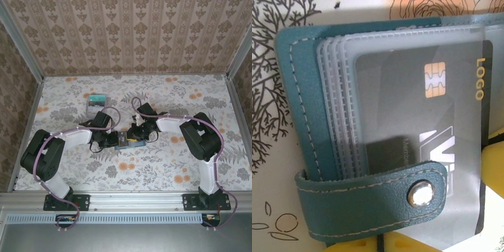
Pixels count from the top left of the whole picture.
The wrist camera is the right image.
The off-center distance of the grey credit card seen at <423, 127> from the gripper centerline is 1.5 cm right.
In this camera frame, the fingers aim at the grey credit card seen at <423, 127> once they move up.
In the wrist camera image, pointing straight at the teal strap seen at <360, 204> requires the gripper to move up.
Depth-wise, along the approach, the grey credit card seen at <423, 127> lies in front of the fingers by 1.3 cm.
